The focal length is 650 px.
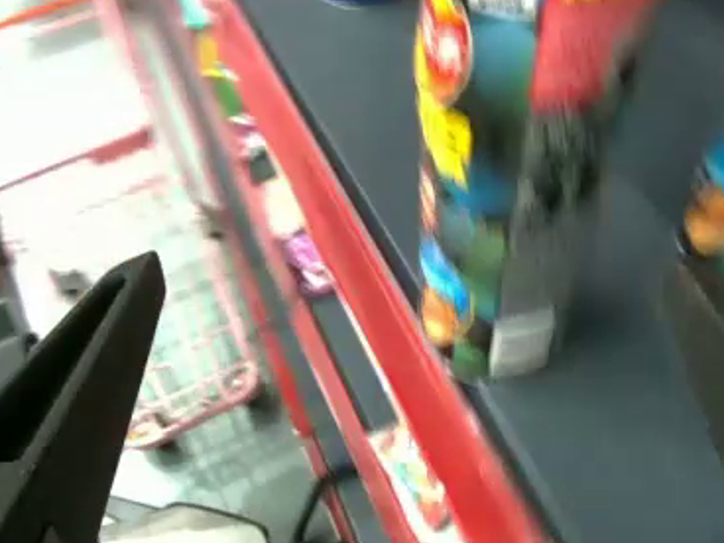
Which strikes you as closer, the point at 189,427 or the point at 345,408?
the point at 345,408

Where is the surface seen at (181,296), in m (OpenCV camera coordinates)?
(-0.417, 0.060, 1.481)

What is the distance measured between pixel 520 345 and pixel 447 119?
0.11 m

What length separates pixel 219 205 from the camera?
5.302 feet

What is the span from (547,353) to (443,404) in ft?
0.17

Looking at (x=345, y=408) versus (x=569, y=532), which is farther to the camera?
(x=345, y=408)

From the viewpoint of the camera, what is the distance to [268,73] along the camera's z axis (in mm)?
450

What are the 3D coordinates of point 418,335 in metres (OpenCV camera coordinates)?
(0.026, 0.031, 0.301)

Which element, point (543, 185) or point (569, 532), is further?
point (569, 532)

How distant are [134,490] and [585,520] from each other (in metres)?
1.18

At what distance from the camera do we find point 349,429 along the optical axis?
2.468 feet

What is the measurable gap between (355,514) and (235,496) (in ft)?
0.89

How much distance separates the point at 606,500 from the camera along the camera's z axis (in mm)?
243

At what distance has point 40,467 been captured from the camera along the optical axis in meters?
0.08

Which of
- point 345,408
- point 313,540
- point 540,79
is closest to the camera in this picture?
point 540,79

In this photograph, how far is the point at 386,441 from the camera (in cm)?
70.9

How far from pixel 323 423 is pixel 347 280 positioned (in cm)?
87.0

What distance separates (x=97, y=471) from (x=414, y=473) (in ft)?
2.04

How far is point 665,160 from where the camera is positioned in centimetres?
36.9

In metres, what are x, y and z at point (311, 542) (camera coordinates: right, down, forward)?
(-0.087, 0.468, 1.086)

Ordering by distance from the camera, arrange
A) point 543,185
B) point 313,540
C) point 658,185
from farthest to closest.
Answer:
point 313,540
point 658,185
point 543,185

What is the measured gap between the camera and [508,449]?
0.851 ft

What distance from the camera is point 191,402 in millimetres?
1304
